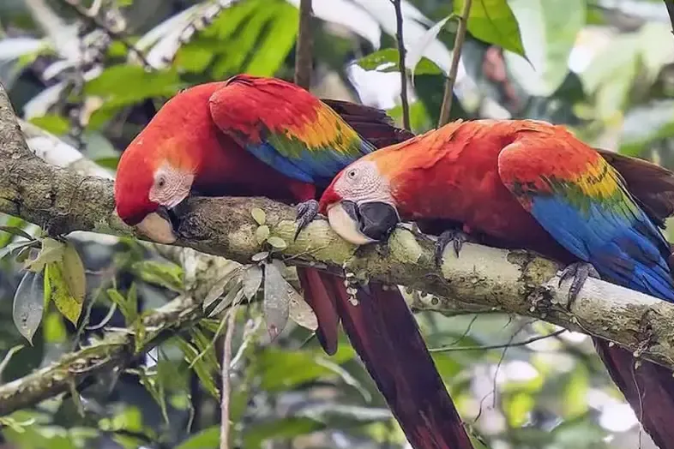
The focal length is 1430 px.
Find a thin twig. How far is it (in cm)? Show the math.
Location: (499, 346)
Edges: (430, 351), (565, 330)
Size in the image = √((565 - 430)² + (351 - 330)²) = 137 px
Real size ≈ 13.5 cm
Depth = focal length × real size / size in the image = 1430 × 13.5 / 137 = 140.9 cm
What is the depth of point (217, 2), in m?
1.75
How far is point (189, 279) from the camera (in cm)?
165.5
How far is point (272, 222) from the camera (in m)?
1.25
